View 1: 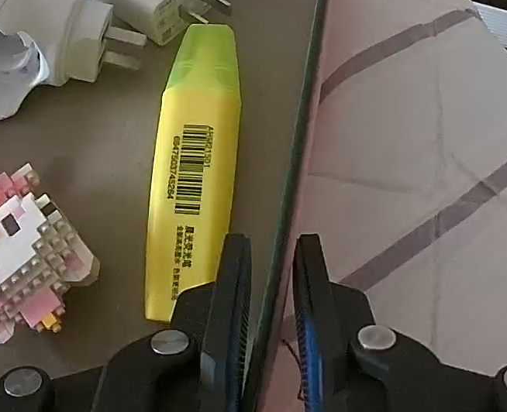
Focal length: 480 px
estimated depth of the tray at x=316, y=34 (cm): 12.1
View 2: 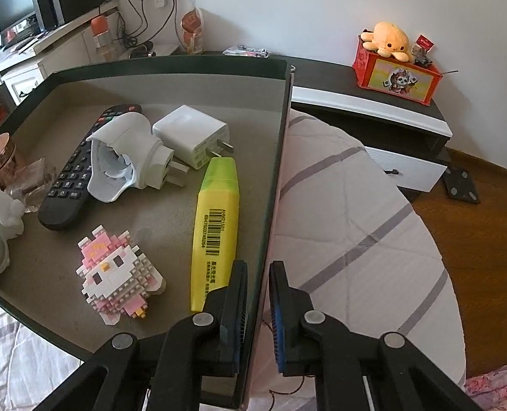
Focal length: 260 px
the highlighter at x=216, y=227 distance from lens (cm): 14.8
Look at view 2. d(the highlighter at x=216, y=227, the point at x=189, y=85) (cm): 15.1
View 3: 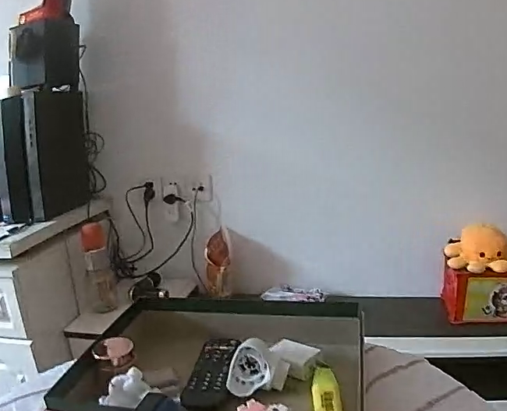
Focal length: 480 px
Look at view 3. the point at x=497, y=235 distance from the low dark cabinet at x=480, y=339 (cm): 28.9
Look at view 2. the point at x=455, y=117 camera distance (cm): 103.0
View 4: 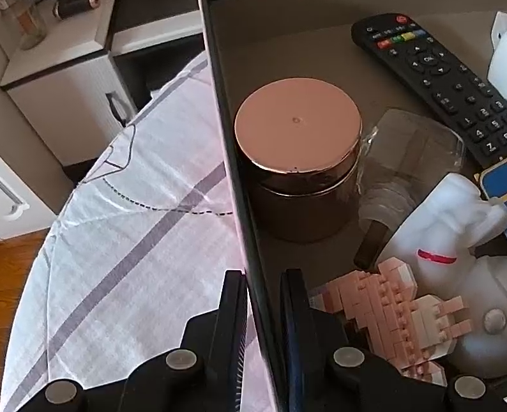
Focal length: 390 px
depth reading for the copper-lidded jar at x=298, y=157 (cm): 12.4
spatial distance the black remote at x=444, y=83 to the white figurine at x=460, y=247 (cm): 10.9
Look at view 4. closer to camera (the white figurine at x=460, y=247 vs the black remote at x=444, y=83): white figurine
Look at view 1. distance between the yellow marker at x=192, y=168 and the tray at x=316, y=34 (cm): 5.4
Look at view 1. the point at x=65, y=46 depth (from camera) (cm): 14.6
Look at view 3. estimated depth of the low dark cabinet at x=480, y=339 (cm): 112.0
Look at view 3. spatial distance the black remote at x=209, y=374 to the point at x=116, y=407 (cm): 12.6
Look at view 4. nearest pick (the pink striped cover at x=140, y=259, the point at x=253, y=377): point at x=253, y=377
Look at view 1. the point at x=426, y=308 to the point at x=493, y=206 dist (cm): 4.5
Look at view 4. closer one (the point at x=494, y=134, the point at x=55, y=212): point at x=494, y=134
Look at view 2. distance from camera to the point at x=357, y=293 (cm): 14.0
